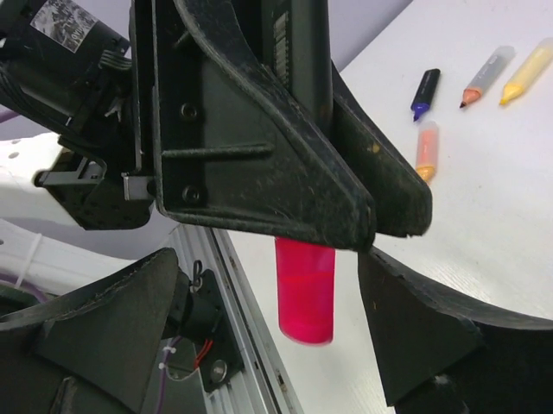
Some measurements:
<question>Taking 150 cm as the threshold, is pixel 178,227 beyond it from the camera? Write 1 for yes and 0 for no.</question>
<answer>0</answer>
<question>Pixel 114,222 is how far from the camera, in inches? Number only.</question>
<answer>9.9</answer>
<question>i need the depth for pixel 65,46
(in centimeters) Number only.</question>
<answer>16.8</answer>
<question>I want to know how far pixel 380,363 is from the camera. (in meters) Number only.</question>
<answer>0.119</answer>
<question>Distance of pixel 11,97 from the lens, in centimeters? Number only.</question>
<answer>18.5</answer>
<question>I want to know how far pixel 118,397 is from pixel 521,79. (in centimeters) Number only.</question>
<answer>51.4</answer>
